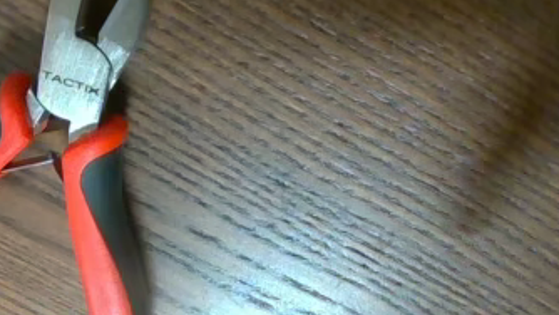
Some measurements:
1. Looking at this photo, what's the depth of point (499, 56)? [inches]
4.0 in.
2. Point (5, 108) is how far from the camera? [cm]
Close to 9.2 cm.
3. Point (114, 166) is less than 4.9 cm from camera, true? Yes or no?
No
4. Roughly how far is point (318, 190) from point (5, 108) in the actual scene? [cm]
roughly 6.2 cm
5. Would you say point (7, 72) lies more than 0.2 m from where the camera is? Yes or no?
No
